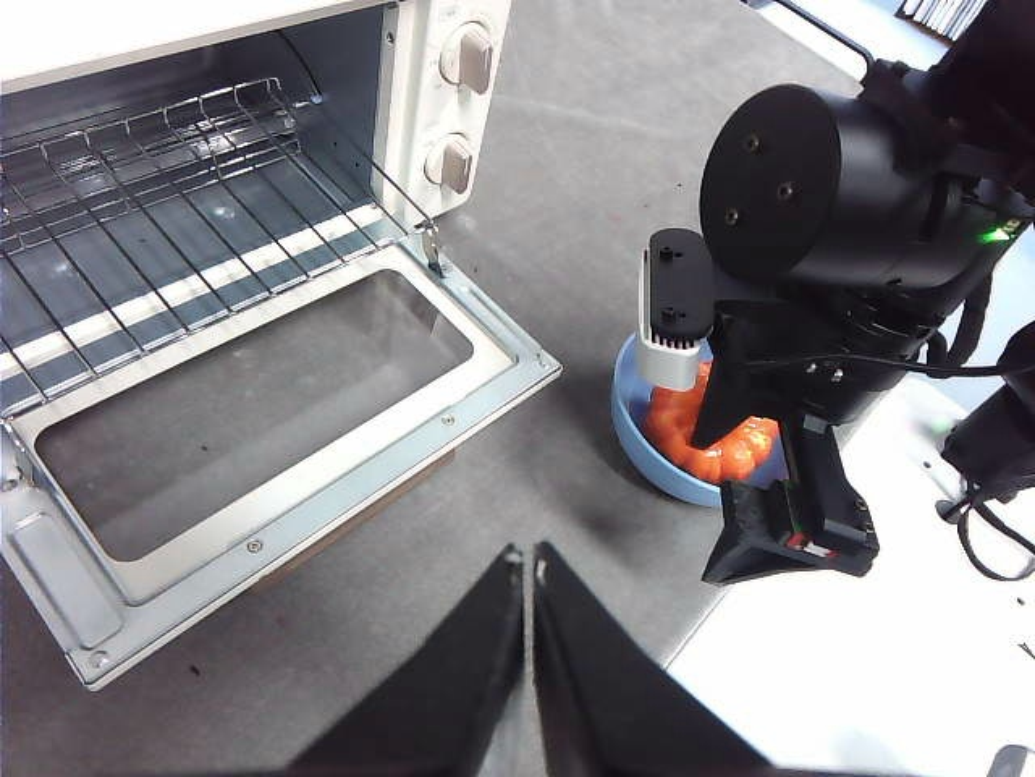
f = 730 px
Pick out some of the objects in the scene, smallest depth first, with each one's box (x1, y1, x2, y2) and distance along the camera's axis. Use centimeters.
1. white toaster oven: [0, 0, 560, 690], 44.1 cm
2. orange tomato: [644, 363, 778, 484], 44.8 cm
3. blue bowl: [611, 335, 788, 507], 47.9 cm

